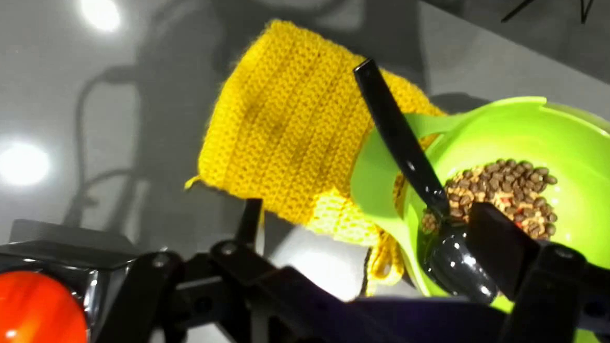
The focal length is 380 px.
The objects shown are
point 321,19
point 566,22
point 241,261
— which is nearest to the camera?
point 241,261

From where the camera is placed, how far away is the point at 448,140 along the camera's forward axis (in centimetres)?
29.4

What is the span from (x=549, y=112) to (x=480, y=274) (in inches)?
5.14

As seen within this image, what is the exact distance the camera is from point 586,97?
0.39m

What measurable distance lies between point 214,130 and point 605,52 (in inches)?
66.39

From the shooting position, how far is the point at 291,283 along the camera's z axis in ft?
0.30

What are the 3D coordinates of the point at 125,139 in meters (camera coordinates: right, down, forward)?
(-0.165, -0.029, 0.350)

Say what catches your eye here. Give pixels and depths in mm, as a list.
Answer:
- bowl [588, 179]: 318 mm
- spoon [404, 148]: 243 mm

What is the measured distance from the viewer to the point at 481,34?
38.7cm

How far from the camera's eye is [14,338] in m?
0.22

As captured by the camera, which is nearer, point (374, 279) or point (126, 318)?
point (126, 318)

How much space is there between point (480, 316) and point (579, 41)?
5.734ft

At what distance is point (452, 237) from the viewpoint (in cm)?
28.4

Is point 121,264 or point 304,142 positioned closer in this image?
point 121,264

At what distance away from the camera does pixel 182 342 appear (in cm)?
11.3

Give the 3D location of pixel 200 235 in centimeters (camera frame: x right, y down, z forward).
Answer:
(-9.4, 5.8, 34.3)

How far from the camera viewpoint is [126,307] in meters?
0.09

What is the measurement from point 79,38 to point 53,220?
172 mm
